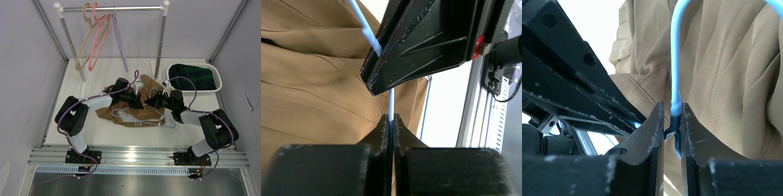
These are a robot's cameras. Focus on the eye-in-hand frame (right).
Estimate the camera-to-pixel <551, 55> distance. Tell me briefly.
Pixel <551, 55> sits about 0.148 meters away.

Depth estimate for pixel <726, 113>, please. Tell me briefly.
0.223 meters, roughly.

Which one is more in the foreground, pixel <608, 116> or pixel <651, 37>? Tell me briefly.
Pixel <608, 116>, I think.

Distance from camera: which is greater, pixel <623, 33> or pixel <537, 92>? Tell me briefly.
Pixel <623, 33>, I'd say.

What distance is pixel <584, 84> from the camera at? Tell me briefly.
The camera is 0.161 meters from pixel <584, 84>.

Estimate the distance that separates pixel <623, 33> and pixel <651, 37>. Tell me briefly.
0.097 meters

